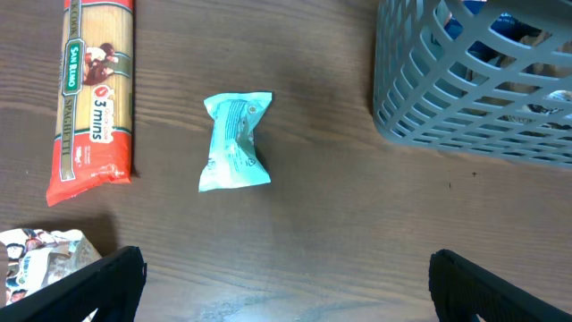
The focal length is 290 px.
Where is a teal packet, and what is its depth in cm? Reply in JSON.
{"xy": [233, 170], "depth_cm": 31.9}
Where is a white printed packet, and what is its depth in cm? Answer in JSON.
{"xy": [52, 254], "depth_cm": 28.9}
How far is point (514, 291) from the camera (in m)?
0.065
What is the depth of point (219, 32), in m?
0.414
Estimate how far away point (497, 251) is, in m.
0.350
